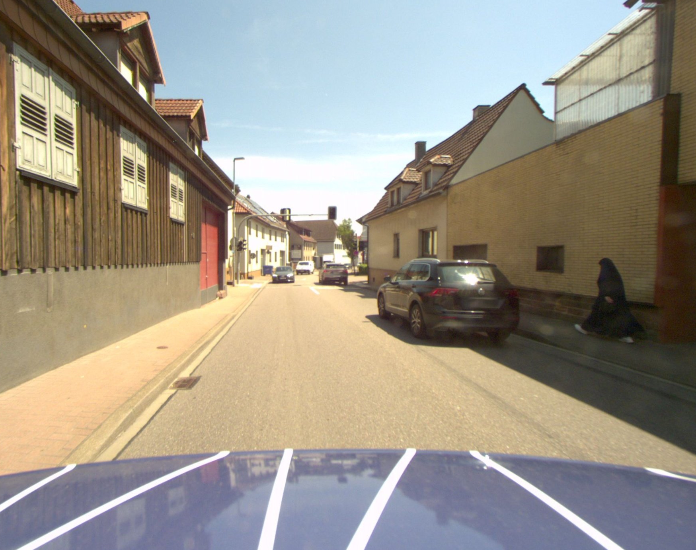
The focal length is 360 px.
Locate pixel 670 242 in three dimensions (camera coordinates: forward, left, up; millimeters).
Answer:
(7309, -5441, 565)

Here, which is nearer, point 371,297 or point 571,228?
point 571,228

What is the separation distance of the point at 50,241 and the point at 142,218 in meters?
2.64

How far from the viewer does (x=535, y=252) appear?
1054 cm

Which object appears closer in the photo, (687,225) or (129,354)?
(129,354)

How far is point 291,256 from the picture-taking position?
6535 cm

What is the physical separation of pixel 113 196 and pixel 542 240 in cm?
1006

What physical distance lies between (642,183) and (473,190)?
6.16 m

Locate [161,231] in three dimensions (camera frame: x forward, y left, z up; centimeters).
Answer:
(781, 437, 102)

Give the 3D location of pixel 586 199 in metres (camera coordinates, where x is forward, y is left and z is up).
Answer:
(8.90, -5.07, 1.65)

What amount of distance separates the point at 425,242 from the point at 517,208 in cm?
748

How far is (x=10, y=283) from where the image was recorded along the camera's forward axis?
3398 millimetres

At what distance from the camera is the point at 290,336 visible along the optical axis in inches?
328

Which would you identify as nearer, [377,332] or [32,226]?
[32,226]

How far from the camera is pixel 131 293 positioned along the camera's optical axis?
6341mm

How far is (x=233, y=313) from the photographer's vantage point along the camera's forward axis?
38.8 ft

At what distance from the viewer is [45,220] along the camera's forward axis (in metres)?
3.95

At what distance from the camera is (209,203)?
40.8 ft

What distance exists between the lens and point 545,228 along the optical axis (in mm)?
10171

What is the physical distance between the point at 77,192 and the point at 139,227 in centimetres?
203

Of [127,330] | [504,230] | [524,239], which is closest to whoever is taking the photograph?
[127,330]

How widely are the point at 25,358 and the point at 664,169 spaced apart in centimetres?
1028

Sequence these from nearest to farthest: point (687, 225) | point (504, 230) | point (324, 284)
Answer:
1. point (687, 225)
2. point (504, 230)
3. point (324, 284)
